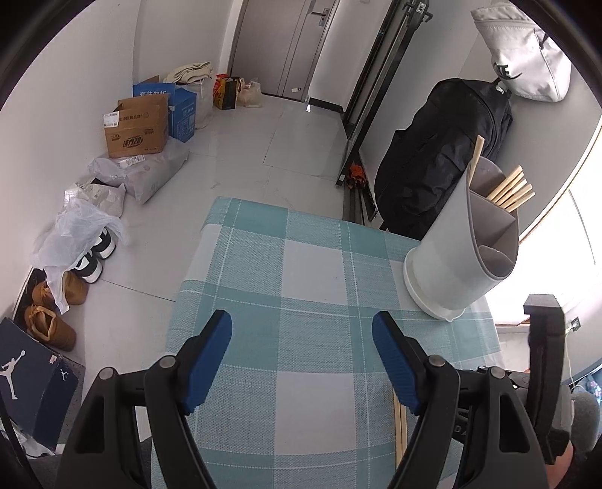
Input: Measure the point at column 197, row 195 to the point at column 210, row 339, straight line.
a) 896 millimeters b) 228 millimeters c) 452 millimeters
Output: a
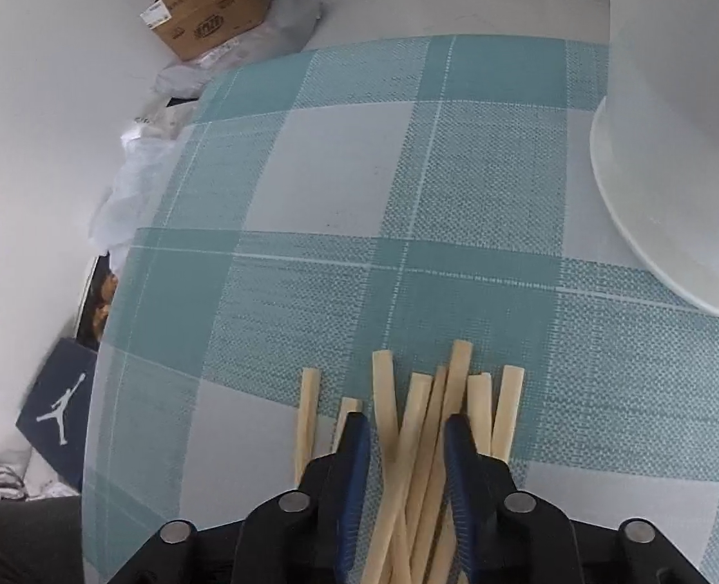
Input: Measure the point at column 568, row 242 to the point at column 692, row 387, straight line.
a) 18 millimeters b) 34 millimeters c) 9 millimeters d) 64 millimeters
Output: d
